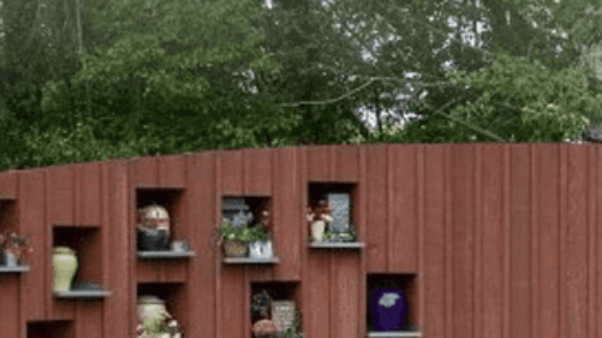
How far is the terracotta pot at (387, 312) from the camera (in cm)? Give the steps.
Opposite edges: (389, 288), (389, 332)
Physical span ≈ 34.1 cm
Span in the image = 332 − 288 = 44 px
Focal length ≈ 1900 px
Distance from the camera = focal length × physical span ÷ span in the image = 1900 × 34.1 ÷ 44 = 1472.5 cm
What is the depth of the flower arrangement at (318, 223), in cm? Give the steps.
Opposite edges: (317, 201), (324, 242)
Physical span ≈ 31.5 cm
Span in the image = √((324 − 317)² + (242 − 201)²) = 42 px
Distance from the camera = focal length × physical span ÷ span in the image = 1900 × 31.5 ÷ 42 = 1425.0 cm
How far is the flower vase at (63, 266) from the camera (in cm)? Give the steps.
Opposite edges: (64, 246), (65, 292)
Physical span ≈ 32.3 cm
Span in the image = √((65 − 64)² + (292 − 246)²) = 46 px
Distance from the camera = focal length × physical span ÷ span in the image = 1900 × 32.3 ÷ 46 = 1334.1 cm
